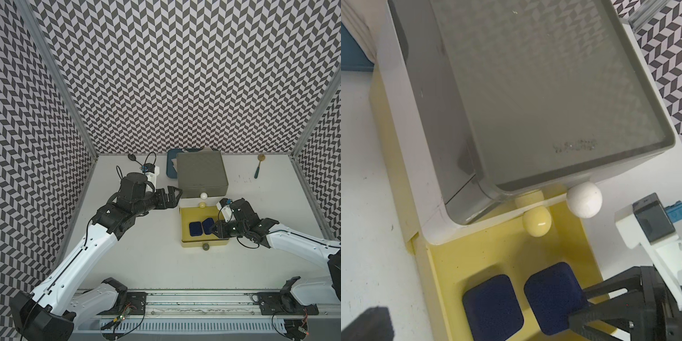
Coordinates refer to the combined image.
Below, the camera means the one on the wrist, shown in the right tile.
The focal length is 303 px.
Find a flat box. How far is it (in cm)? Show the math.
Position in the image: (492, 310)
Edge pixels: (468, 322), (518, 304)
Size in pixels = sqrt((518 - 468)**2 + (322 - 304)**2) = 53 px
Real size ~ 5.9 cm
Depth = focal length * real size / size in pixels = 303 * 5.9 / 53 = 33.7 cm
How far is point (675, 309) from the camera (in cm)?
26.4
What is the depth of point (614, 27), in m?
0.316
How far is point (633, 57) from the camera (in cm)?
30.8
